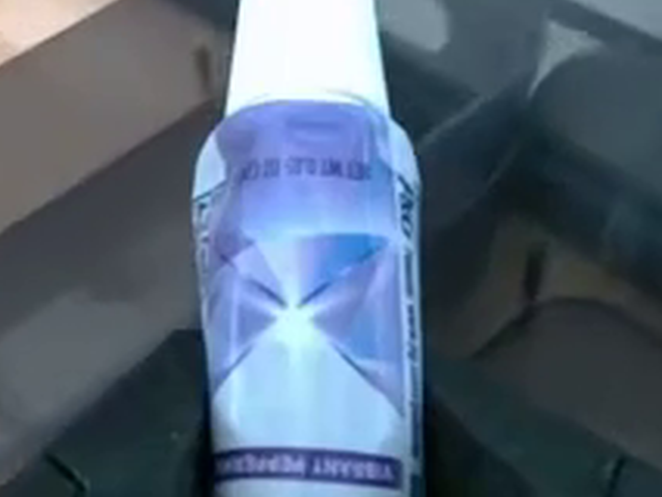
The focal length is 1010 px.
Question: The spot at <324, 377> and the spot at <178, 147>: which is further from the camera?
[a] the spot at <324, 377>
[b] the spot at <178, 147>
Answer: [b] the spot at <178, 147>

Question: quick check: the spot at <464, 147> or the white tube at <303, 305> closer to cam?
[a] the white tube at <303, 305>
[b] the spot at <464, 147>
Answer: [a] the white tube at <303, 305>

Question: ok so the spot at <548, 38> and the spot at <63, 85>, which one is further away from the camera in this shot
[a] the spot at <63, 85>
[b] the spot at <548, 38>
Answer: [a] the spot at <63, 85>

